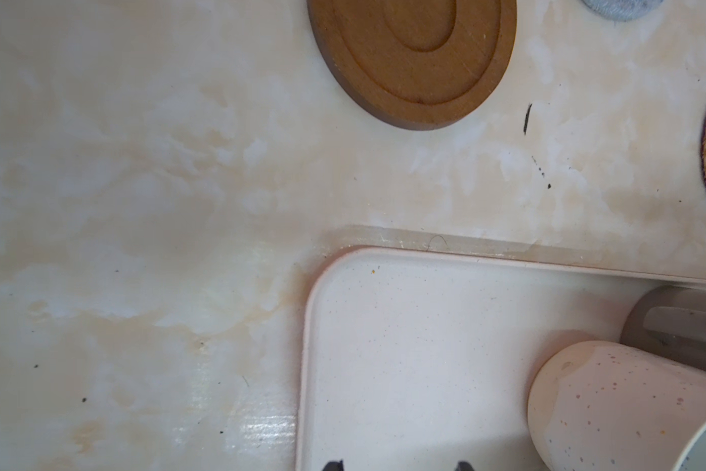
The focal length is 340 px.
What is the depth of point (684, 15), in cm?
22.8
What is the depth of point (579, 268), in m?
0.21
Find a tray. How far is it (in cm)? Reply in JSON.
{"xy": [434, 335], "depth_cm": 20.1}
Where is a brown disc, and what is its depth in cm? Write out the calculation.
Location: (417, 46)
Opposite edges: (323, 57), (509, 57)
Size in the image = 509 - 323 = 186 px
True size ≈ 9.9 cm
Depth = focal length · true size / size in the image = 340 · 9.9 / 186 = 18.1 cm
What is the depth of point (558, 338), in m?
0.23
